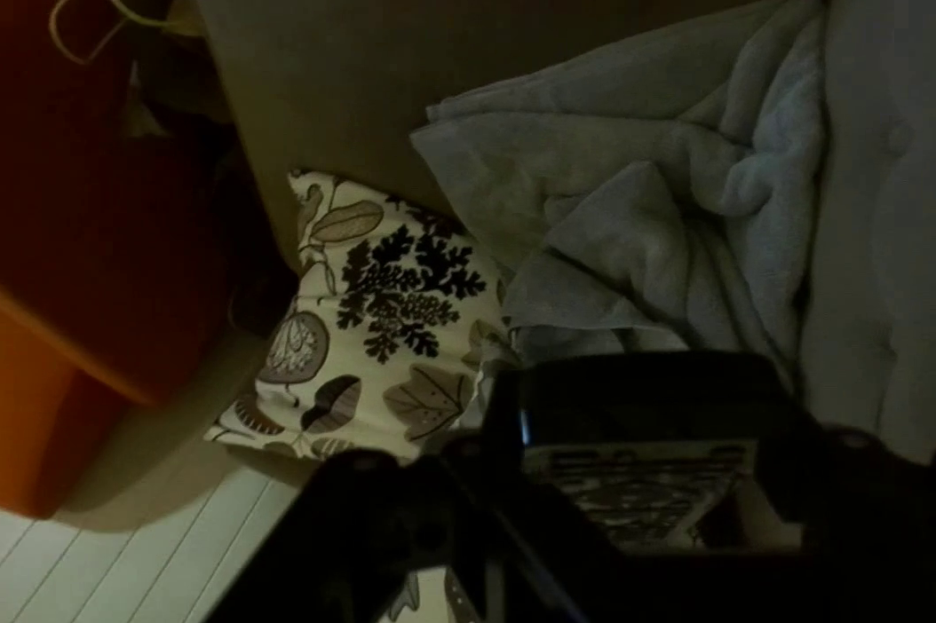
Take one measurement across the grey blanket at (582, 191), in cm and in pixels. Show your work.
True size ≈ 34.9 cm
Endpoints: (444, 191), (814, 191)
Size in pixels = 814 − 444 = 370 px
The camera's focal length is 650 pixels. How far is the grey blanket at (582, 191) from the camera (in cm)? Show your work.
Distance = focal length × true size ÷ size in pixels = 650 × 34.9 ÷ 370 = 61.3 cm
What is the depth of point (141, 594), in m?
1.240
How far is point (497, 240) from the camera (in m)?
0.685
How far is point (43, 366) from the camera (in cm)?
105.8
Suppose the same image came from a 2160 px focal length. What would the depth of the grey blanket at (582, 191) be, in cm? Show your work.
Distance = focal length × true size ÷ size in pixels = 2160 × 34.9 ÷ 370 = 203.7 cm
